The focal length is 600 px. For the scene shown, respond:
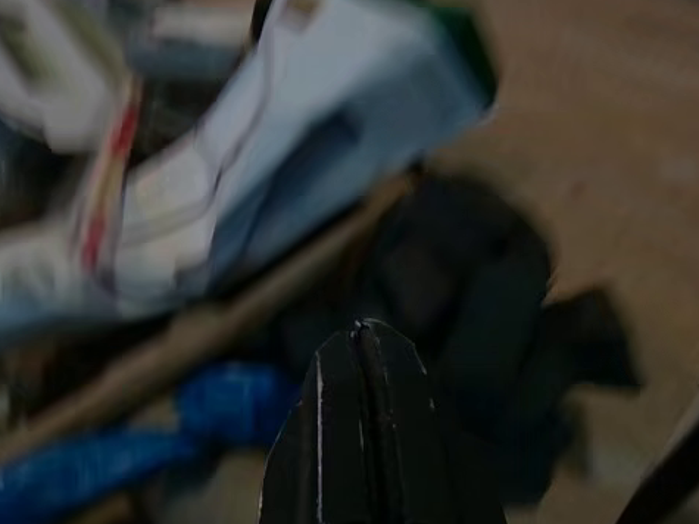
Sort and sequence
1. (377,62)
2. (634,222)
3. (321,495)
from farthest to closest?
(634,222), (377,62), (321,495)

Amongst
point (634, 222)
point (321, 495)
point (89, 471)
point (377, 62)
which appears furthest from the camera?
point (634, 222)

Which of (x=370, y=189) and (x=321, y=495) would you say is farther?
(x=370, y=189)

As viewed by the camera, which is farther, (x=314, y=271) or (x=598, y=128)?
(x=598, y=128)

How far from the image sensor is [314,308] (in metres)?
0.18

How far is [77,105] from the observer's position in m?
0.21

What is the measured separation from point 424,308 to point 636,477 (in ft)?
0.30

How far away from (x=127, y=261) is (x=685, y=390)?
186mm

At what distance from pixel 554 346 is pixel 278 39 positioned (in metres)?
0.12

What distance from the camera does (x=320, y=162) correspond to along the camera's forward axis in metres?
0.18

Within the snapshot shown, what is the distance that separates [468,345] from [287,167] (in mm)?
78

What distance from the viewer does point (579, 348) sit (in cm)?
14.1

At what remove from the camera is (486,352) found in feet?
0.44

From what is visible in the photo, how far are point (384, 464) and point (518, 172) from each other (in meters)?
0.24

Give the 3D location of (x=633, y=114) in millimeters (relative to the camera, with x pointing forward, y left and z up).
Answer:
(327, -155, 81)

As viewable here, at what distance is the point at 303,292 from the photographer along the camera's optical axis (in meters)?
0.19

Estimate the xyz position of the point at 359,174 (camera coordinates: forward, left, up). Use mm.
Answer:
(194, -3, 29)

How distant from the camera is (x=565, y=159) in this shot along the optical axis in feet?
0.96

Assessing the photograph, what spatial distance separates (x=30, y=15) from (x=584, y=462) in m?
0.29

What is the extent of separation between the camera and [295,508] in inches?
2.69

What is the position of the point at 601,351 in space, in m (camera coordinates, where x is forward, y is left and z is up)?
(0.143, -0.060, -0.021)

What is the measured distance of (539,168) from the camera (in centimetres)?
28.8

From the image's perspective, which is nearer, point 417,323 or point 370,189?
point 417,323
